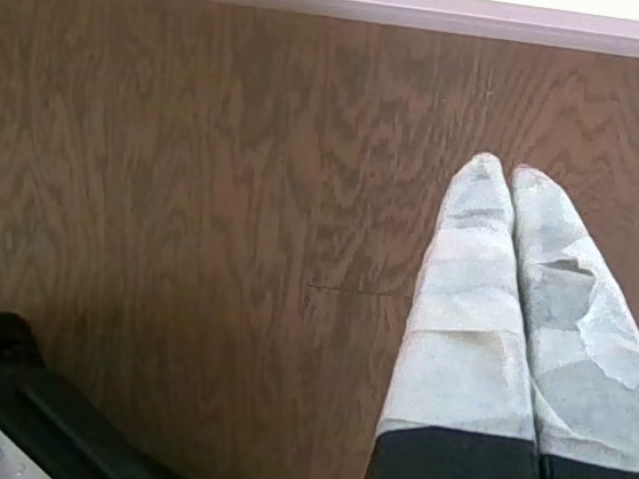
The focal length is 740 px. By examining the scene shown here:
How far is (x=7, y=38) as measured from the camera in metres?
0.641

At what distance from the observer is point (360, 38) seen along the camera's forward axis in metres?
0.600

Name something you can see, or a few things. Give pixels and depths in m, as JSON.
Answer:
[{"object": "wooden floor", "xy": [44, 153], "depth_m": 0.641}]

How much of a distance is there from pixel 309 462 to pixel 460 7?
38.4 cm

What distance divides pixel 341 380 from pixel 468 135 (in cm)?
22.7

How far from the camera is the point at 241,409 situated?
0.628 metres

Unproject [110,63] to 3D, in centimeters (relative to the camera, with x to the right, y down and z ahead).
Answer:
(-16.7, -14.3, 63.0)

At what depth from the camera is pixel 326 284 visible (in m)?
0.614

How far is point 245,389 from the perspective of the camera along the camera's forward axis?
0.627 meters

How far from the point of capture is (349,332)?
0.613 m

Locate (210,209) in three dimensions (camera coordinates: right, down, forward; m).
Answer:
(-0.086, -0.024, 0.624)

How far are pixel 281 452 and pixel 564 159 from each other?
33.6cm

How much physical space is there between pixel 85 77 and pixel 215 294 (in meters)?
0.206

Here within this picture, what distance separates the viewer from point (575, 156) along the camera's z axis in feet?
1.903

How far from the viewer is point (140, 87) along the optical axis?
0.628m
